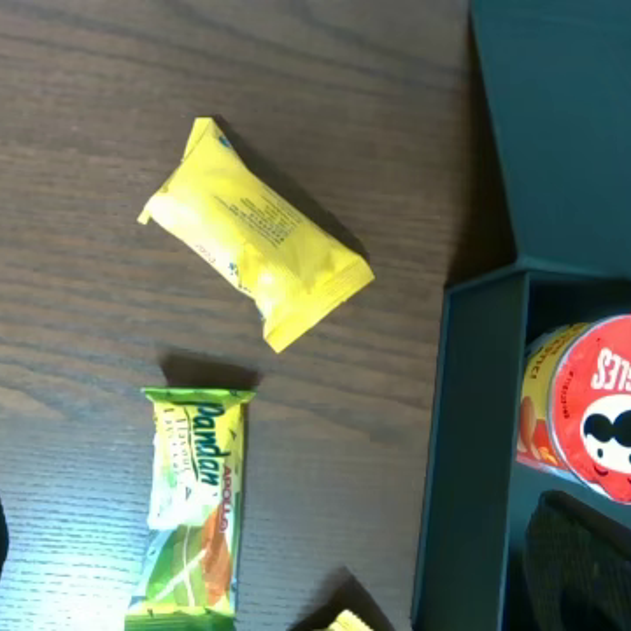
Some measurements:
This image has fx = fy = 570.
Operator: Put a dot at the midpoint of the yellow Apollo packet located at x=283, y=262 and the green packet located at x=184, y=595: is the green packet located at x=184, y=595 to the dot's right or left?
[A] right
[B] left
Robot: [B]
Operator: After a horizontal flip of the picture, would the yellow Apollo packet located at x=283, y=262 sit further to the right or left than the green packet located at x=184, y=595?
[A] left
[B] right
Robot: [A]
